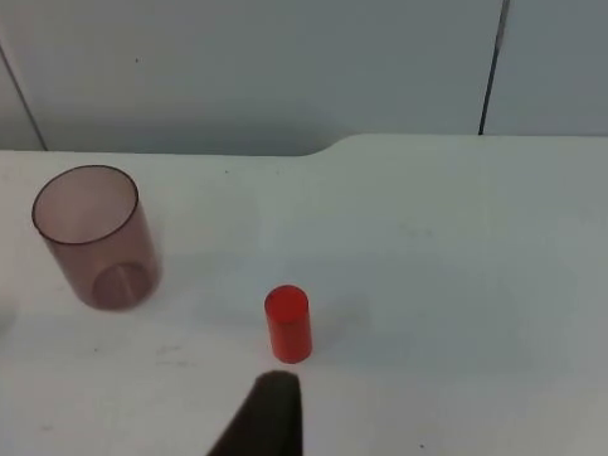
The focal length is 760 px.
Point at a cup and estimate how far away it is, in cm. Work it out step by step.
Pixel: (88, 216)
Edges: (65, 172), (142, 300)
Apparent size = sqrt((142 - 65)^2 + (300 - 172)^2) = 149 px
True size ≈ 11.1 cm
Distance from the camera = focal length * true size / apparent size = 760 * 11.1 / 149 = 56.6 cm
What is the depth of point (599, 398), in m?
0.53
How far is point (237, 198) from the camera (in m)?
0.65
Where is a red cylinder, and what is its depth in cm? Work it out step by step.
Pixel: (287, 302)
Edges: (269, 326), (309, 322)
Apparent size = sqrt((309 - 269)^2 + (326 - 322)^2) = 40 px
True size ≈ 2.7 cm
Distance from the camera = focal length * true size / apparent size = 760 * 2.7 / 40 = 51.3 cm
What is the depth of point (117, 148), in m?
0.73
